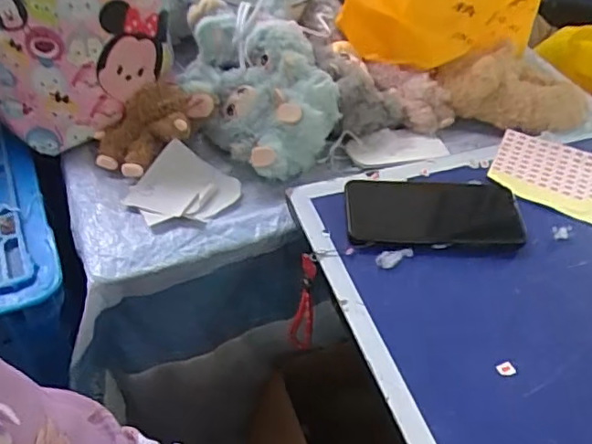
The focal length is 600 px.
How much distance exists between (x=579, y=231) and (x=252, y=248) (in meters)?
0.315

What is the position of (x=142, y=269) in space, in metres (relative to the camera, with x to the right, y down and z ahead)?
(-0.141, 0.043, 0.552)

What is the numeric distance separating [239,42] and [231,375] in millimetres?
390

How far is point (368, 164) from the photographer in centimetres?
64.6

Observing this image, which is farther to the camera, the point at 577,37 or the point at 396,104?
the point at 577,37

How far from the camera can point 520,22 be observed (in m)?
0.719

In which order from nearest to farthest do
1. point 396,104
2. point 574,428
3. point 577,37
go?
point 574,428, point 396,104, point 577,37

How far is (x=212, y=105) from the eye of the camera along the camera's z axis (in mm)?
630

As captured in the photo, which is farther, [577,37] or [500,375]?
[577,37]

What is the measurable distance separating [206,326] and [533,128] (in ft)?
1.381

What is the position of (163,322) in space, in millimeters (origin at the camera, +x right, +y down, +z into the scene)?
(-134, 102, 606)

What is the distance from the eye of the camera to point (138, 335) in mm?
615

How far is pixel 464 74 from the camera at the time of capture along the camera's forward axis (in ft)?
2.293

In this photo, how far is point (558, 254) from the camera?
21.71 inches

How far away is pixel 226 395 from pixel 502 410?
0.376 meters

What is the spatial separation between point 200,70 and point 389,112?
0.235m

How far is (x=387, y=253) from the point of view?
52.9 centimetres

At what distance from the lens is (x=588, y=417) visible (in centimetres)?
44.2

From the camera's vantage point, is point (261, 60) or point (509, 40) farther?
point (509, 40)

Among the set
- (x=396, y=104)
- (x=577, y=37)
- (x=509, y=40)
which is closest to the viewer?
(x=396, y=104)

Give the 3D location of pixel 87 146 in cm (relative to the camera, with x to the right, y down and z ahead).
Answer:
(-22.3, -8.0, 63.7)

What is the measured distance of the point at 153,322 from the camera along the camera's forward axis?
0.603 m

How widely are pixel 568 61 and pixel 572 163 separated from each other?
0.639 metres
